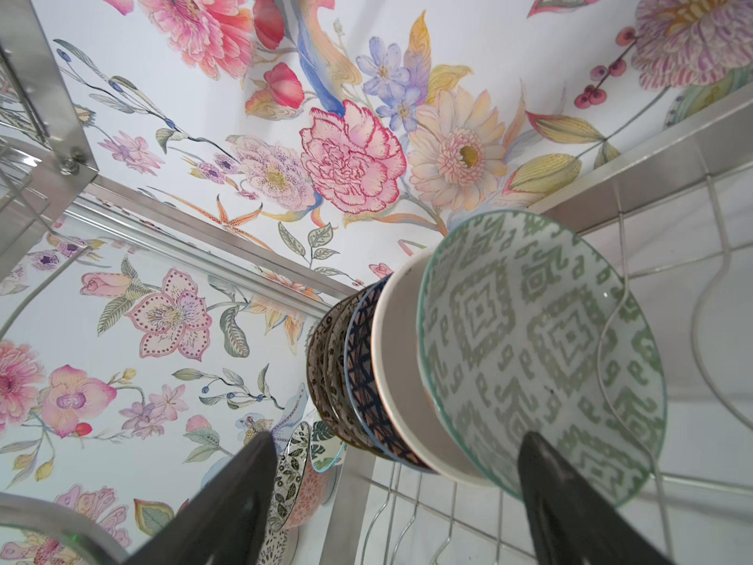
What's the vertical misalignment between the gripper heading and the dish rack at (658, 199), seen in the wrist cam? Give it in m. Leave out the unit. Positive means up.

+0.044

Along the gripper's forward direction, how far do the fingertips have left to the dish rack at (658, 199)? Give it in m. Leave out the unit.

0.106

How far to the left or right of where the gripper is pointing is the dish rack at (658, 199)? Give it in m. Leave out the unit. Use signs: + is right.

+0.140

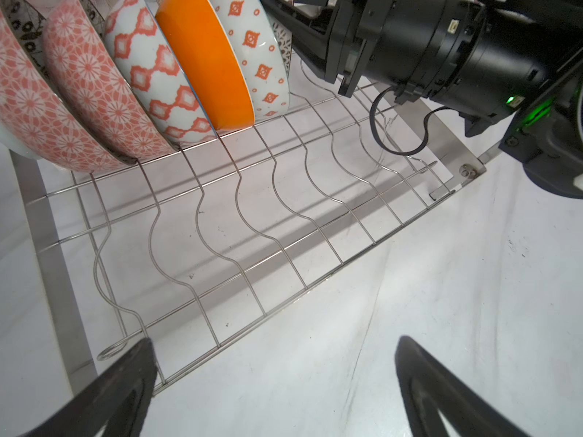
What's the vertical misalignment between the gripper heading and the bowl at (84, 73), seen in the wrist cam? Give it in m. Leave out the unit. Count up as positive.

+0.091

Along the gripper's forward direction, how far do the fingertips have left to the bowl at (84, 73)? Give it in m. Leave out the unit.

0.101

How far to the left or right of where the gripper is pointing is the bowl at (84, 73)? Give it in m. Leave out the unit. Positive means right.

-0.113

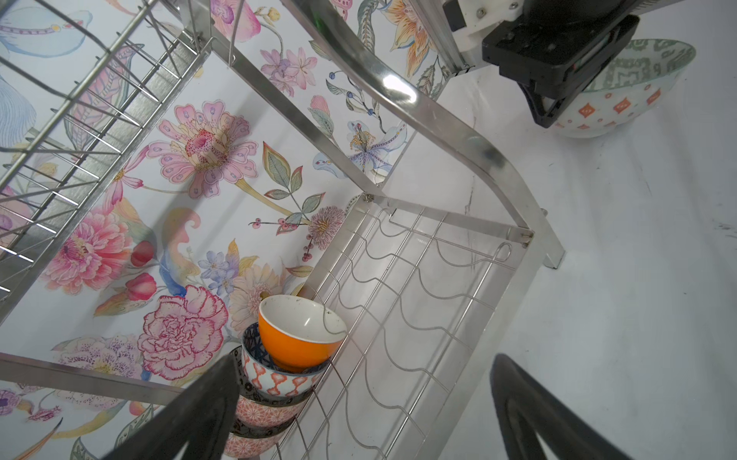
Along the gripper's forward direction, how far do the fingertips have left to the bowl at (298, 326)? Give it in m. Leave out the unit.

0.199

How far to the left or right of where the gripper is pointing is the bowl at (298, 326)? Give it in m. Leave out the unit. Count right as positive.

-0.093

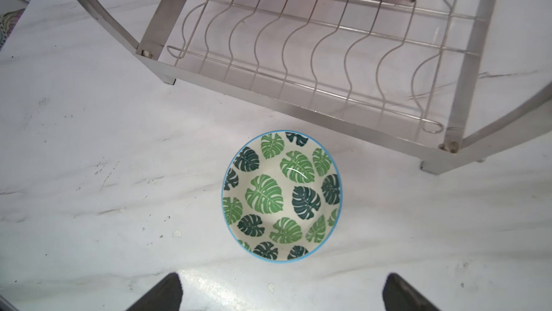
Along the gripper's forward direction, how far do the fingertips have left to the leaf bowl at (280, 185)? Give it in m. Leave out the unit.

0.156

